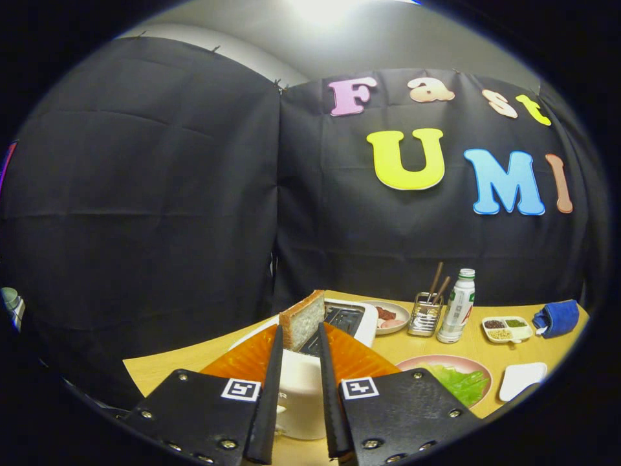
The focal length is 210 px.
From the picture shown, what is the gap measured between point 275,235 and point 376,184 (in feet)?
1.79

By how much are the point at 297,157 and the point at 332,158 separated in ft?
0.62

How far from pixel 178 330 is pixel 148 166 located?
0.68 metres

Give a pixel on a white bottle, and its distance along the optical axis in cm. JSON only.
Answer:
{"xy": [457, 314], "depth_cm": 34.9}

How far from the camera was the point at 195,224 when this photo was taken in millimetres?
691

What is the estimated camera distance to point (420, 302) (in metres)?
0.44

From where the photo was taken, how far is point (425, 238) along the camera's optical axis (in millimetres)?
706

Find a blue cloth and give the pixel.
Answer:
(557, 318)

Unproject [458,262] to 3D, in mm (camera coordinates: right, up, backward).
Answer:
(547, -117, -638)

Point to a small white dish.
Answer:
(522, 380)

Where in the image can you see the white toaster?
(300, 388)

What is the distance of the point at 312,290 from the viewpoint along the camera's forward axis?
3.085ft

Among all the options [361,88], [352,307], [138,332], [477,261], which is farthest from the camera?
[361,88]

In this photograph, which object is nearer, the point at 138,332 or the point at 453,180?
the point at 138,332

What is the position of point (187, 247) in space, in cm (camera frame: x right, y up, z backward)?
(-43.7, -5.6, -66.8)

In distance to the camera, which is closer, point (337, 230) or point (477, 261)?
point (477, 261)

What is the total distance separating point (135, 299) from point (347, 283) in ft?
2.69

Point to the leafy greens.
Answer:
(458, 383)

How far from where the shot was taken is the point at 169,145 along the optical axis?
1.894 ft

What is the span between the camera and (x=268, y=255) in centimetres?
99.3

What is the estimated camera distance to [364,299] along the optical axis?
2.502 feet

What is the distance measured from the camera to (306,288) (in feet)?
3.13
